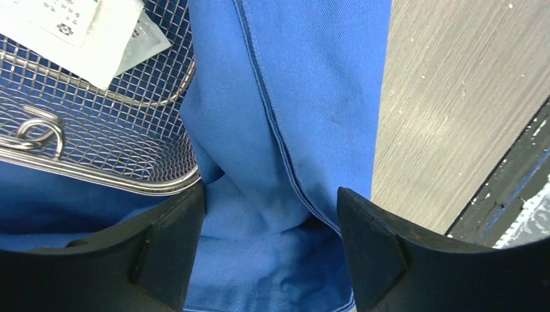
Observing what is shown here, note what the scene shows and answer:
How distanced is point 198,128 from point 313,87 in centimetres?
5.4

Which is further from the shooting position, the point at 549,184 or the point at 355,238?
the point at 549,184

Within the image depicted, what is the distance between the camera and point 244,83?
0.112 m

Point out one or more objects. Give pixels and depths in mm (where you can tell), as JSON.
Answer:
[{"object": "white packets", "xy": [78, 32], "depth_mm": 147}, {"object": "steel mesh tray", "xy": [97, 130]}]

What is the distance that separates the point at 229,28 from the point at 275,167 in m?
0.063

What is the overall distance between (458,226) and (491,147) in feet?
0.367

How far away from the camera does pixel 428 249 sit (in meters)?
0.064

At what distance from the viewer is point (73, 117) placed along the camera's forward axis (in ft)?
0.547

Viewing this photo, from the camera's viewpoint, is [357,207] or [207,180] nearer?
[357,207]

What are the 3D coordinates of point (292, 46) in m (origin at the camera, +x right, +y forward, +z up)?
(0.007, 0.114, 0.045)

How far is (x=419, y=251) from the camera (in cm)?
6.6

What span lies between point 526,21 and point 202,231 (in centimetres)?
33.0

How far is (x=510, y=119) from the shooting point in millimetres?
304

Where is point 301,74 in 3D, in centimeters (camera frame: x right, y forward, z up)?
(1.1, 12.0, 3.6)

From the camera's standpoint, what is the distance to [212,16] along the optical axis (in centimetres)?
10.1

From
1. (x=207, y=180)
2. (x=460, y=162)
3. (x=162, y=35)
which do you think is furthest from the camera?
(x=460, y=162)

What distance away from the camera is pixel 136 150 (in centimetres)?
16.9

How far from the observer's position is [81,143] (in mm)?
148
